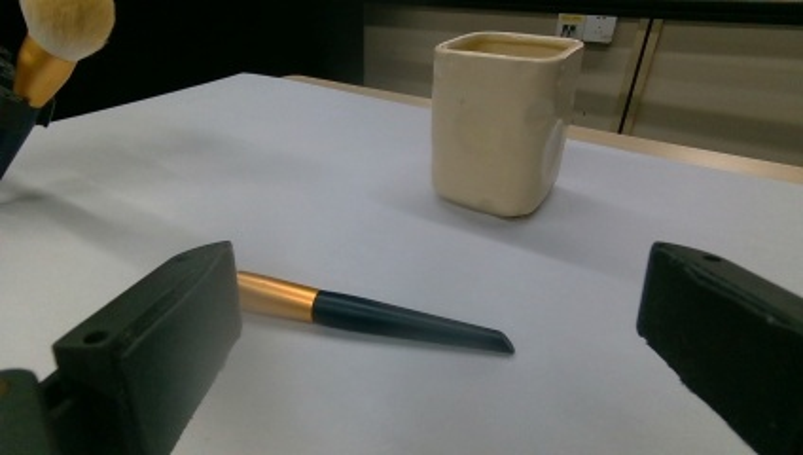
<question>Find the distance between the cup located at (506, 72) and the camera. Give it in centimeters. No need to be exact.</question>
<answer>Approx. 23 centimeters</answer>
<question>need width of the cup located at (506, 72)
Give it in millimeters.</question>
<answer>Approx. 85 millimeters</answer>
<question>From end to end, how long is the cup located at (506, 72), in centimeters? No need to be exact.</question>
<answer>Approx. 13 centimeters</answer>
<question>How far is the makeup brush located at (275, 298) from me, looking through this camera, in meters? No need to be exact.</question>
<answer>Approx. 0.21 meters</answer>
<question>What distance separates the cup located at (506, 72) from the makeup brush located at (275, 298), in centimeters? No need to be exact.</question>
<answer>Approx. 18 centimeters</answer>
